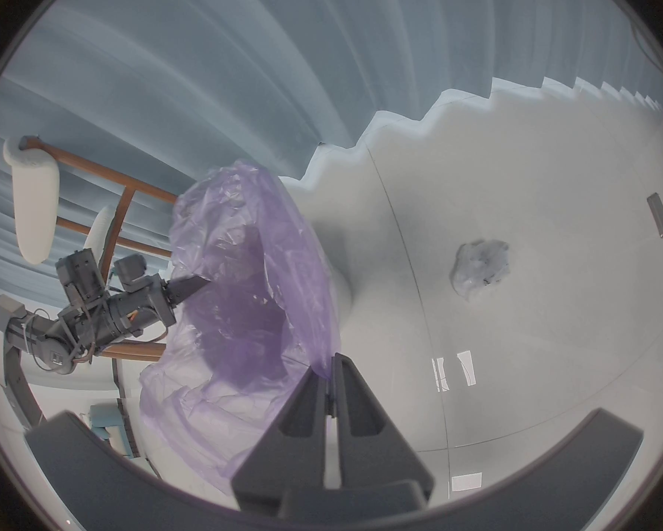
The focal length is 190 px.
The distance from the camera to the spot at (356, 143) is 45.8 centimeters.
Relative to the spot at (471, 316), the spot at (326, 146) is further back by 24.9 centimeters.
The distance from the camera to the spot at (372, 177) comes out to 44.5 centimeters.
